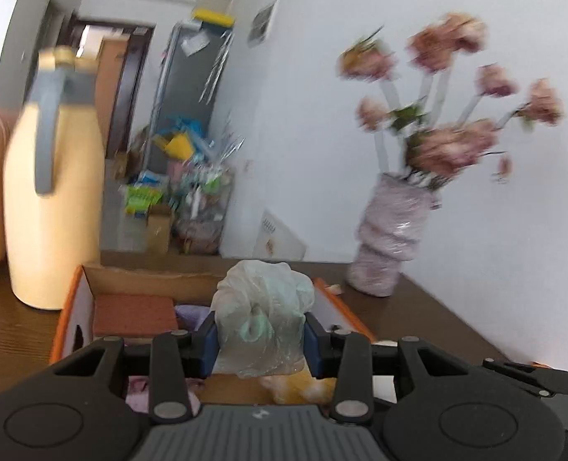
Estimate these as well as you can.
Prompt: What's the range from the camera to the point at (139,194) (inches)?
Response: 96.3 in

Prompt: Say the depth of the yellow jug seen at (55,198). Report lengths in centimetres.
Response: 26.7 cm

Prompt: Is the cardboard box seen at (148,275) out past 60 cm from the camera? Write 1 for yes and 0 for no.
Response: 0

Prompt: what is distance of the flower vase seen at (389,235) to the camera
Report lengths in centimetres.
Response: 57.4 cm

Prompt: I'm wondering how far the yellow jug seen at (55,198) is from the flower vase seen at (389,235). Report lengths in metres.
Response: 0.544 m

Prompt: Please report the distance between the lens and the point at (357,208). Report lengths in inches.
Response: 40.5 in

